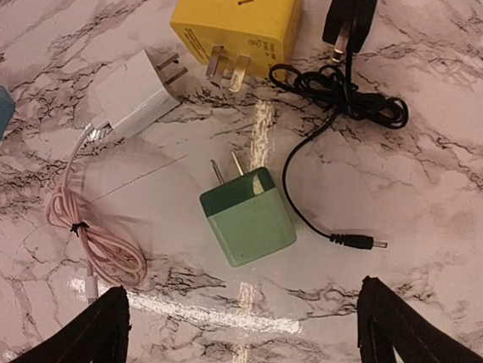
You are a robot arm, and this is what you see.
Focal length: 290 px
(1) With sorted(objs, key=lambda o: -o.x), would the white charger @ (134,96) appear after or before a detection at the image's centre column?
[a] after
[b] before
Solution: a
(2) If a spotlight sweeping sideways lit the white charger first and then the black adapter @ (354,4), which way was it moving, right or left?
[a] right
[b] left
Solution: a
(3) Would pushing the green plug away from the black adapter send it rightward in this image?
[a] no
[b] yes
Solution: a
